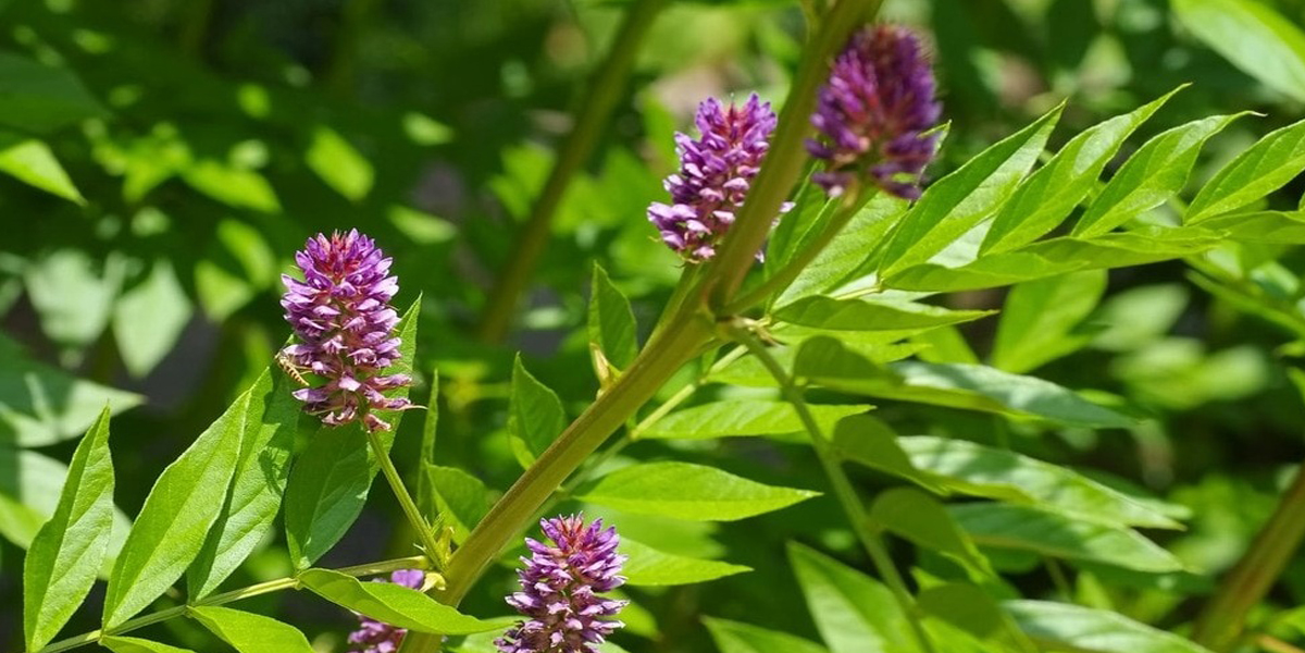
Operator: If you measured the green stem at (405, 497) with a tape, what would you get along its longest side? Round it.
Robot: About 3 centimeters
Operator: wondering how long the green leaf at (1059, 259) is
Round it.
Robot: About 7 centimeters
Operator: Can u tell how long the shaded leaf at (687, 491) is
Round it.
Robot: About 6 centimeters
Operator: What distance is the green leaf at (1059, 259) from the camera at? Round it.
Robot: About 52 centimeters
